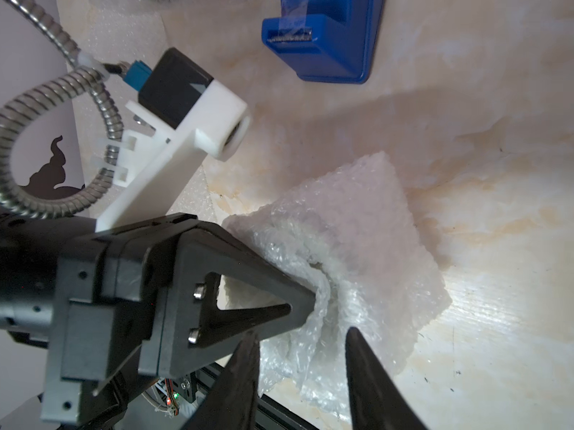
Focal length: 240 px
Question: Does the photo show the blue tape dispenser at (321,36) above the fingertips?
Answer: Yes.

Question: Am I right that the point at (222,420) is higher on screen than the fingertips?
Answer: No.

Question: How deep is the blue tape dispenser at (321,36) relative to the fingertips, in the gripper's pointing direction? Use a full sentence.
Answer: Ignoring sideways offset, the blue tape dispenser at (321,36) is ahead of the fingertips along the approach axis by 100 millimetres.

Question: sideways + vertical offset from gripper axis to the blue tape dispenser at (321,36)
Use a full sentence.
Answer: To line the gripper up with the blue tape dispenser at (321,36) in its own frame, it should move 9 millimetres right and 108 millimetres up.

